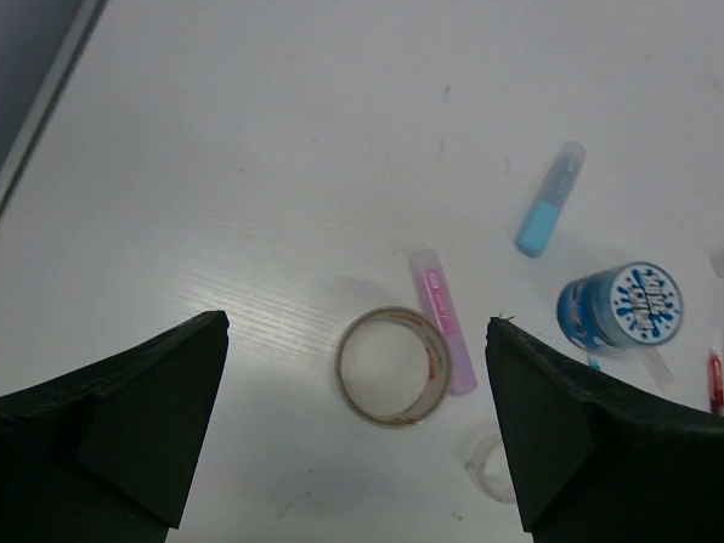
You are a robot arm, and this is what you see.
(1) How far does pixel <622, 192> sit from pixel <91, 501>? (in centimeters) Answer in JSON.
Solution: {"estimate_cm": 47.7}
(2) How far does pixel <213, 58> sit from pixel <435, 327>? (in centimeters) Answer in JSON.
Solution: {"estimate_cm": 28.9}
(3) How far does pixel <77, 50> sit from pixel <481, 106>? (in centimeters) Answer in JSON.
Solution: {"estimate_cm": 34.6}
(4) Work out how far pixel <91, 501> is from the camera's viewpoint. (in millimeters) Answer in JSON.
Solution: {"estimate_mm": 81}
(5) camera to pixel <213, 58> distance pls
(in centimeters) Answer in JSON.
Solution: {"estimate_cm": 40.3}
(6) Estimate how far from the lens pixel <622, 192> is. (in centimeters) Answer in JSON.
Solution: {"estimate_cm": 44.1}
